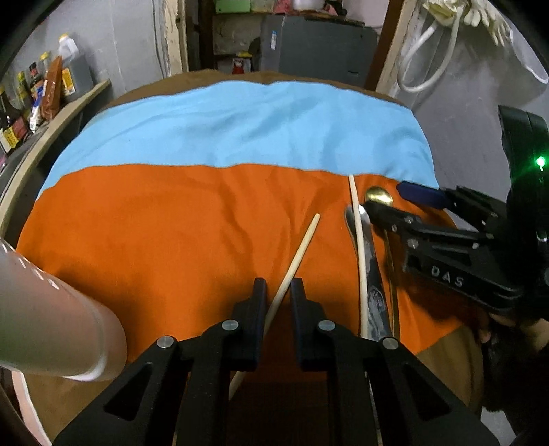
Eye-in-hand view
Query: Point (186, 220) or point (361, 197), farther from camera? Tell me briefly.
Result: Point (361, 197).
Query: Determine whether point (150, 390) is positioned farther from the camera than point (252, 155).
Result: No.
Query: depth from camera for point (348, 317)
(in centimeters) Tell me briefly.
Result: Approximately 11.7 centimeters.
